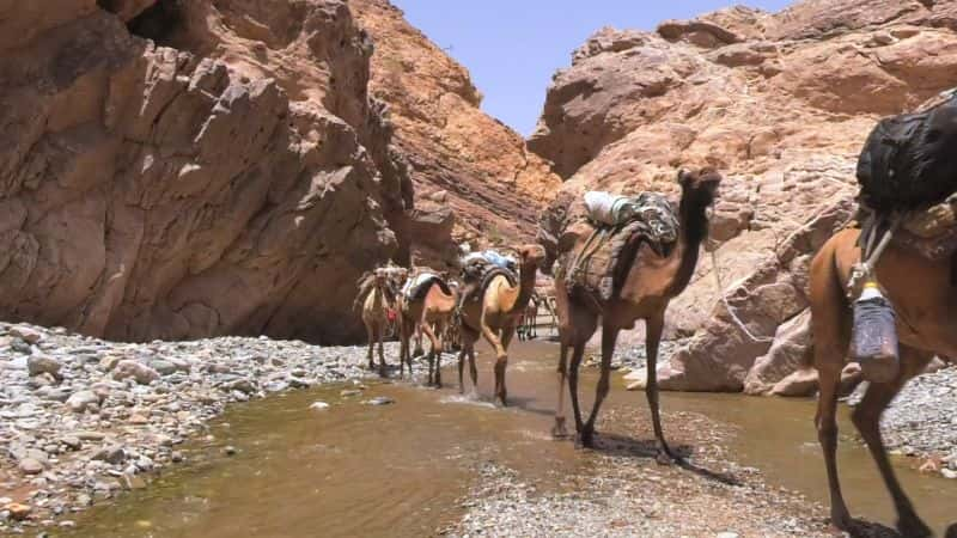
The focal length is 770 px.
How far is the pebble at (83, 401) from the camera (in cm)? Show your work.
Edges: (67, 406), (100, 394)
True span ≈ 35.8 cm
Span in pixels = √((100 - 67)² + (406 - 394)²) = 35 px
Depth = focal length × true span / span in pixels = 770 × 35.8 / 35 = 787.6 cm
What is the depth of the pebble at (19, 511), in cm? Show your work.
Edges: (4, 507), (31, 513)
True span ≈ 18.8 cm
Span in pixels = √((31 - 4)² + (513 - 507)²) = 28 px
Depth = focal length × true span / span in pixels = 770 × 18.8 / 28 = 517.0 cm
